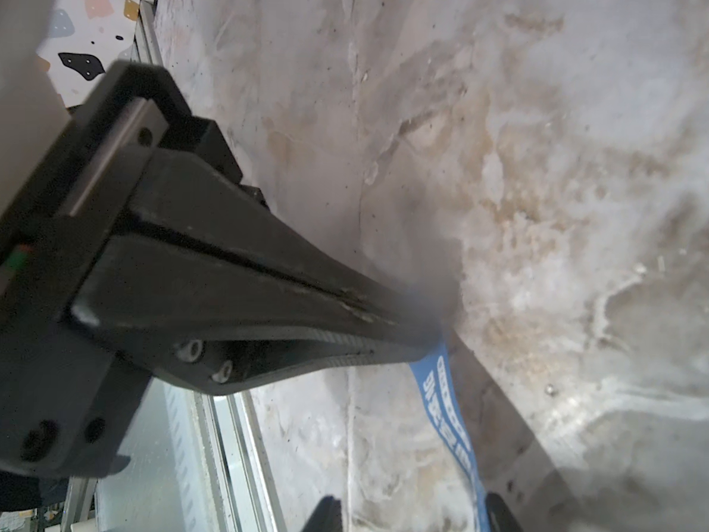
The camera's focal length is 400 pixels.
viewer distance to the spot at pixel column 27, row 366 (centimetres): 8.0
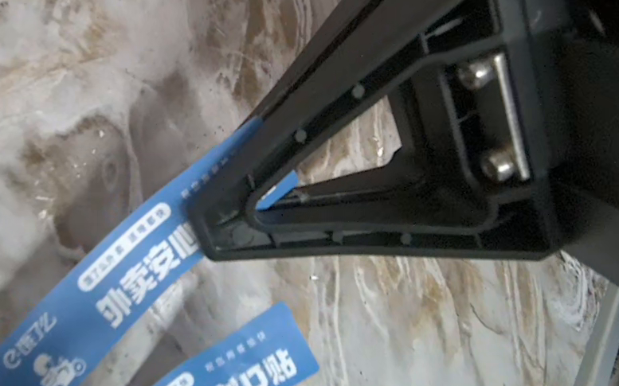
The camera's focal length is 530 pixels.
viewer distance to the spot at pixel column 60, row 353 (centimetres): 11.3
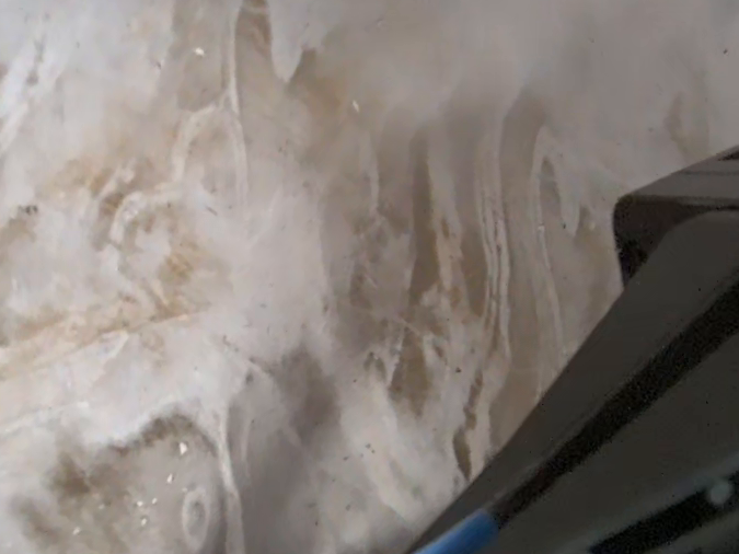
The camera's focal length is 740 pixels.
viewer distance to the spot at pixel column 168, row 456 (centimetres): 10.8
